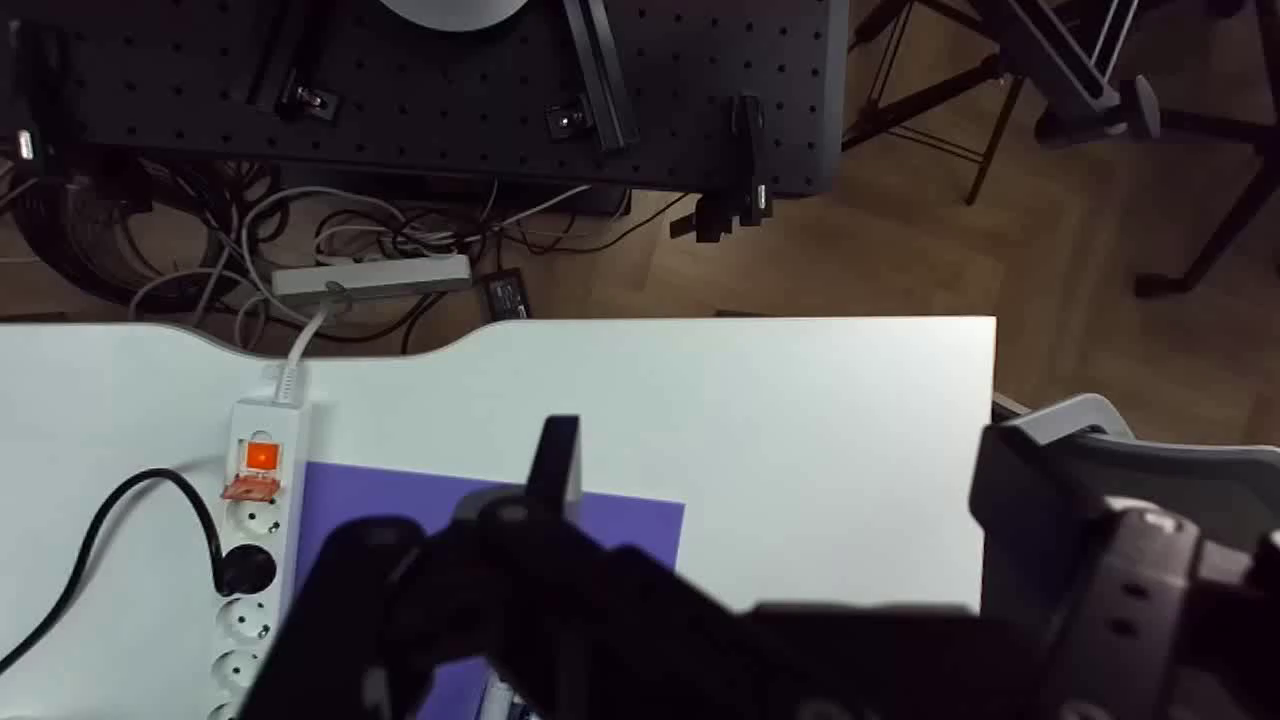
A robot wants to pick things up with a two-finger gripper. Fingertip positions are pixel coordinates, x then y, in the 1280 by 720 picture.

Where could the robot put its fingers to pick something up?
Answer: [[715, 168], [777, 155]]

